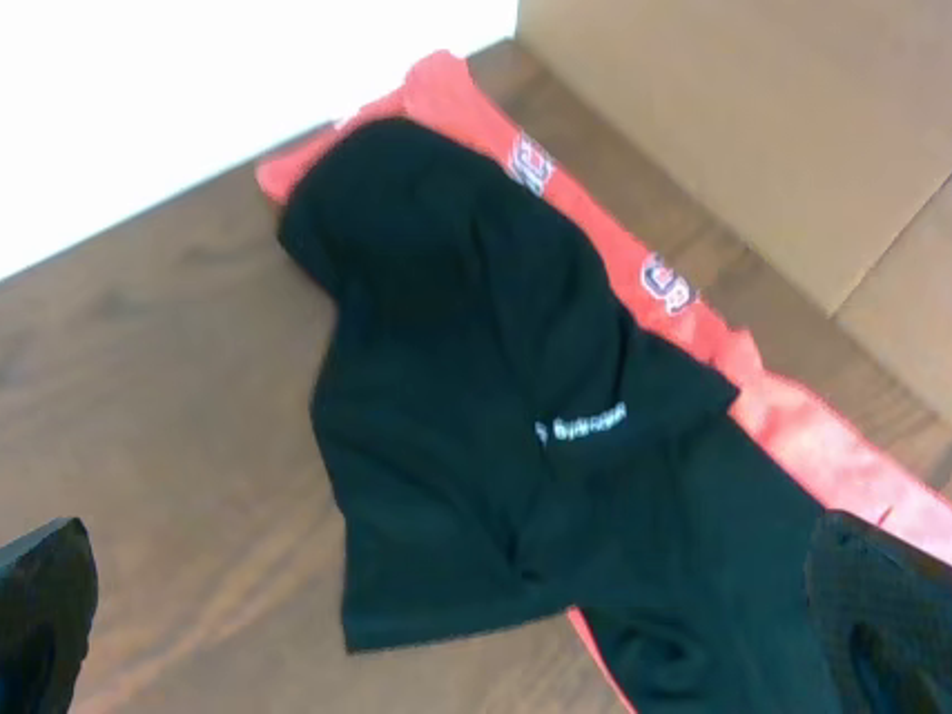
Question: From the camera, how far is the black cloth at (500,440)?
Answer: 49.6 cm

